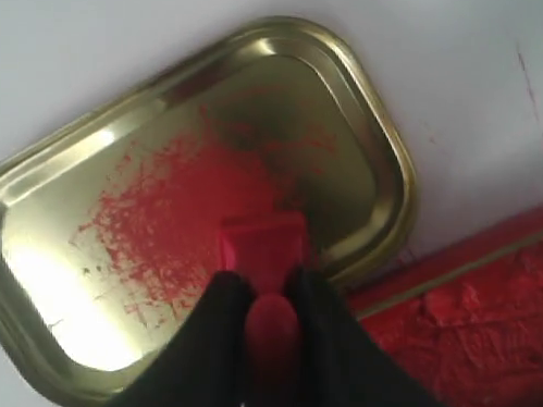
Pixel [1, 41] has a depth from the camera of 16 cm.
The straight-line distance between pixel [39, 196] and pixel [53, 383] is 6 cm.
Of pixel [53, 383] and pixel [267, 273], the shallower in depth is pixel [267, 273].
